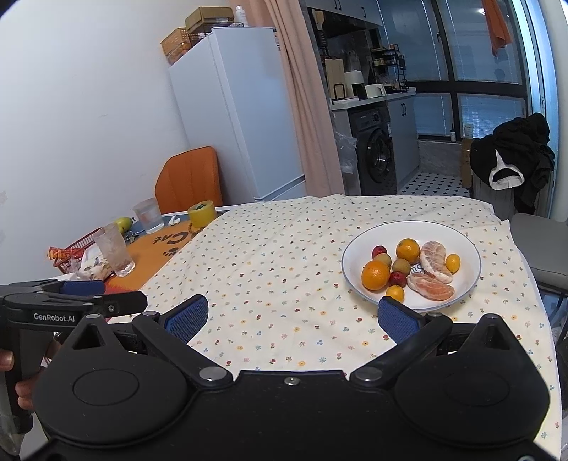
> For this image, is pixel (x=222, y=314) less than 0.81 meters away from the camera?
Yes.
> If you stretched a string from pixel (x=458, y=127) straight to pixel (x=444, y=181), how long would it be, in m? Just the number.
0.61
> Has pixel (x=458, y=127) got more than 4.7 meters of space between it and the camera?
No.
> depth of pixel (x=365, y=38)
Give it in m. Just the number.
2.21
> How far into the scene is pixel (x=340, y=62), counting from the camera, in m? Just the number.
1.56
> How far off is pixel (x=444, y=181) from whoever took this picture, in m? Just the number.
2.30
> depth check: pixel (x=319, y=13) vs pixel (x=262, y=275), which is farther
pixel (x=319, y=13)
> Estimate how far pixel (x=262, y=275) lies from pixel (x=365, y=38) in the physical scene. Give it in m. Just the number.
2.94
